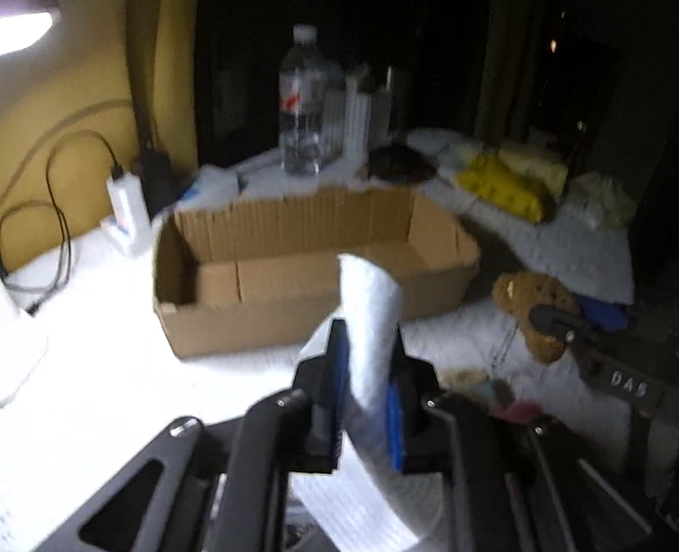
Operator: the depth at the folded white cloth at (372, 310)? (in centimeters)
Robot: The camera sees the folded white cloth at (372, 310) at a depth of 10.5 centimeters.
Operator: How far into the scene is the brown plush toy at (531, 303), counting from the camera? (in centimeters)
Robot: From the lens, the brown plush toy at (531, 303) is about 21.3 centimeters away.
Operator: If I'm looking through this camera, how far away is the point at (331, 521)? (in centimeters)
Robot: From the viewpoint of this photo, the point at (331, 521) is 14.5 centimeters away.
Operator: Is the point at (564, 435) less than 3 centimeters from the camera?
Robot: No
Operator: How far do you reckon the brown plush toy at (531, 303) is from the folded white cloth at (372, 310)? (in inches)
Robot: The brown plush toy at (531, 303) and the folded white cloth at (372, 310) are 6.4 inches apart.
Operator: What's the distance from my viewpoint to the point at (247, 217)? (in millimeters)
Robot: The camera sees the point at (247, 217) at a depth of 320 millimeters.
